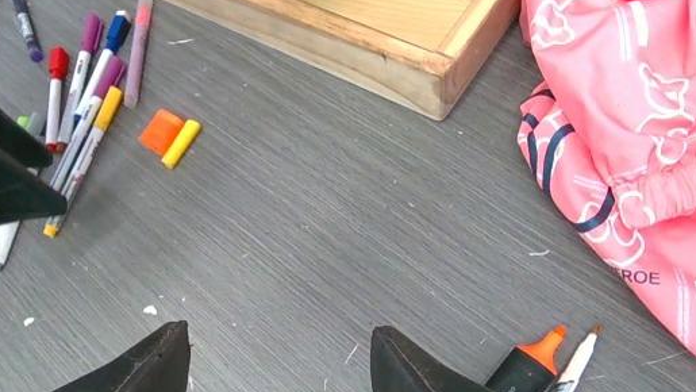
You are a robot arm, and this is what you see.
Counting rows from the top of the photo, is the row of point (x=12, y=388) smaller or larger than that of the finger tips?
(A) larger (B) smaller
A
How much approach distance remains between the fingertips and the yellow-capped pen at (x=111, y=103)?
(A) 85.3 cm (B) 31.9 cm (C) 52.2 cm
B
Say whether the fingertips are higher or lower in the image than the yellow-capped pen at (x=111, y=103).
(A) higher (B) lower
B
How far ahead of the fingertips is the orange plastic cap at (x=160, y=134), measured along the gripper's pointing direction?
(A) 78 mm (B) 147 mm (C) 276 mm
C
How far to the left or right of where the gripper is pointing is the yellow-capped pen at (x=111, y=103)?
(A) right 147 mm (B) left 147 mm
B
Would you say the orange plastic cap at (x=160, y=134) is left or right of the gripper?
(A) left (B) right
A
